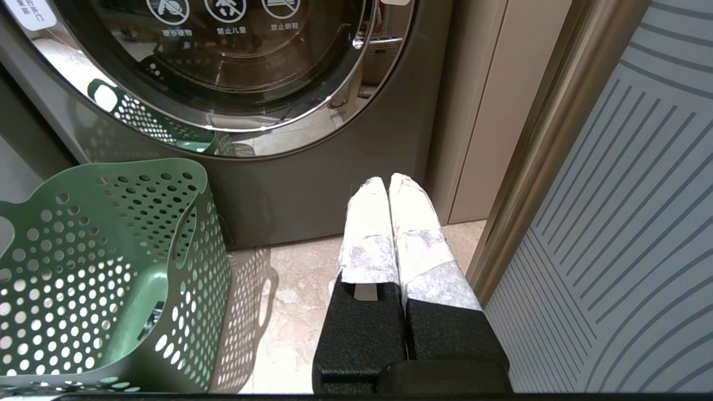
Determine whether the surface at 35,77 or the surface at 644,368 is closer to the camera. Return JSON.
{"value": "surface at 644,368"}

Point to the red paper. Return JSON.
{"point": null}

Can you estimate how far the striped door near 630,223 is from the surface at 526,308? Give it in cm. Return JSON.
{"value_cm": 19.7}

